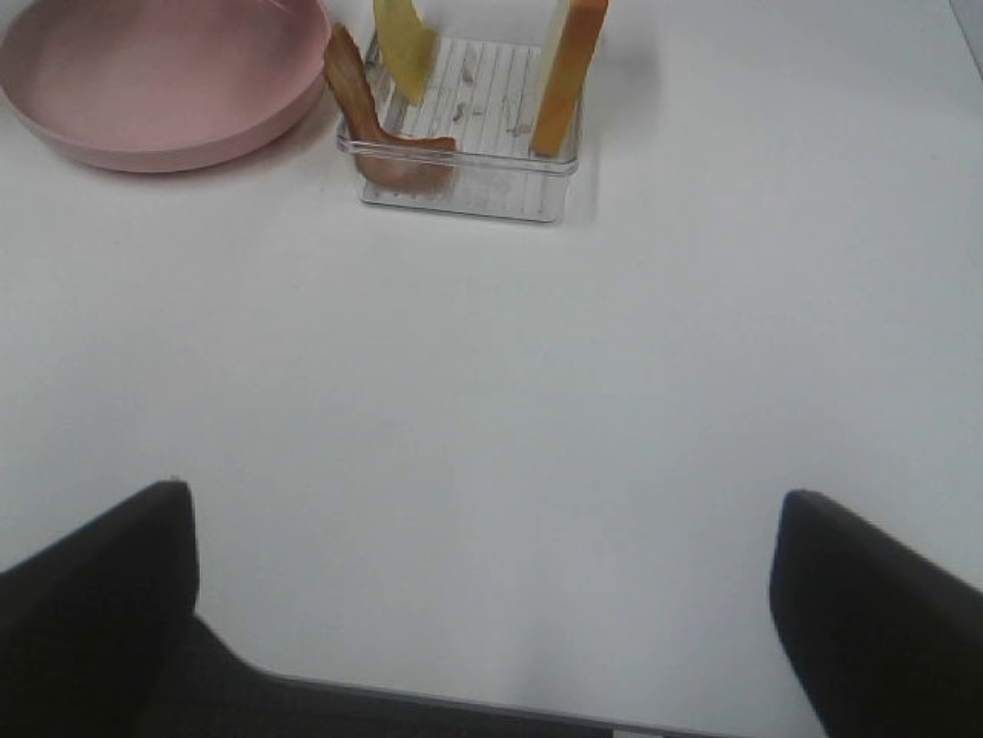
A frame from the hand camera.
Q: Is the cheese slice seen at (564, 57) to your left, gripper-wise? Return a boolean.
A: false
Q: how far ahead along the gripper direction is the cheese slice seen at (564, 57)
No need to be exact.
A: It's 0.34 m.
